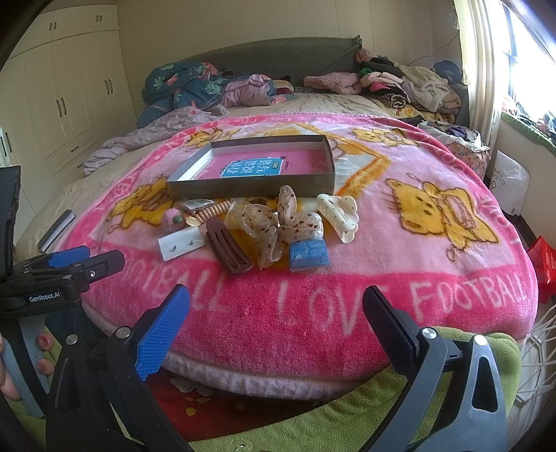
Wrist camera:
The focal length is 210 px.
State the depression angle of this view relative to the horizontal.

about 43 deg

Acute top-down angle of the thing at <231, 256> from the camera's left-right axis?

about 54 deg

